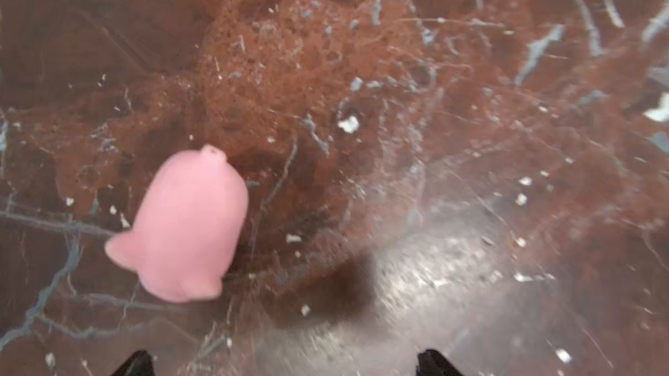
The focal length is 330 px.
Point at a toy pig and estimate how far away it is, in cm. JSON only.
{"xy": [177, 248], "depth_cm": 9.5}
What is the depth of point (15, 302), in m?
0.124
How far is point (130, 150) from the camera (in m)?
0.116
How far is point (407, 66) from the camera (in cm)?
11.2
